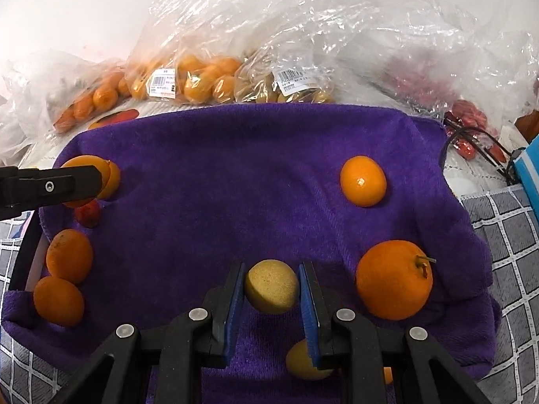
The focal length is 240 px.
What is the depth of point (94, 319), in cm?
12.1
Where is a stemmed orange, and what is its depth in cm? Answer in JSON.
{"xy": [394, 280], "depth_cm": 10.1}
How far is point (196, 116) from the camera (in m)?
0.190
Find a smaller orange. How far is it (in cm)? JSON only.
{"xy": [363, 181], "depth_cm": 14.9}
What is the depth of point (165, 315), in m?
0.127
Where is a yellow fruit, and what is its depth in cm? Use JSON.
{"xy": [272, 286], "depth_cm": 10.5}
